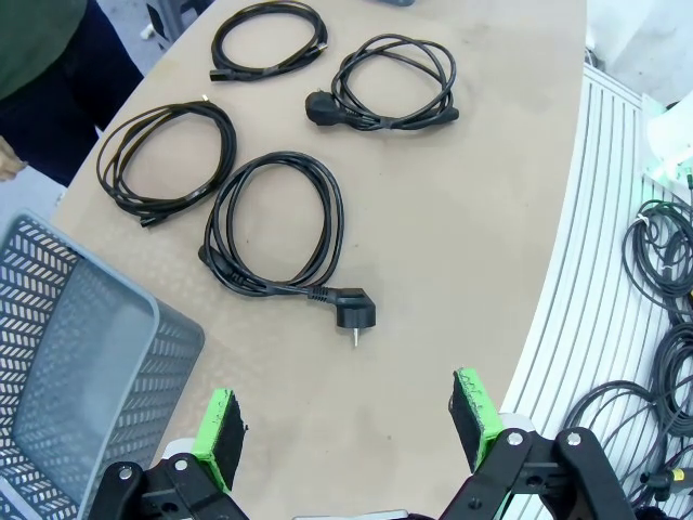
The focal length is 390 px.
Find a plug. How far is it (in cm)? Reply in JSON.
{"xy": [354, 306], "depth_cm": 36.0}
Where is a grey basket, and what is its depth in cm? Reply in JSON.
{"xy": [97, 356], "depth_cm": 37.3}
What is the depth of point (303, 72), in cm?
47.2
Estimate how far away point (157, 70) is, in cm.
48.1
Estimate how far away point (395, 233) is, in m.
0.412
